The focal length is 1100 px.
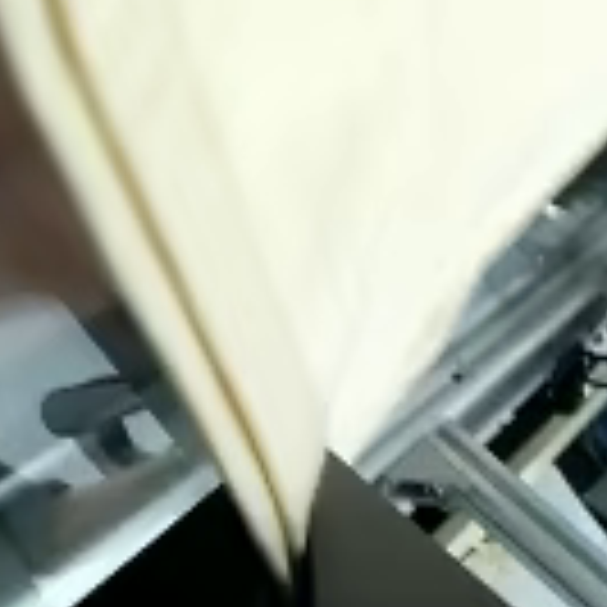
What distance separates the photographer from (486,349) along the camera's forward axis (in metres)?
0.522

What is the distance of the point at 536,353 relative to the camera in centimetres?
59.0

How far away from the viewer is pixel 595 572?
44.8 centimetres

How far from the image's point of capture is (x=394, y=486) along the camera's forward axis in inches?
18.04

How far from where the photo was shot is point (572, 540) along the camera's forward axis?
454 mm

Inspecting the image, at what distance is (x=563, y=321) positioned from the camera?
593mm
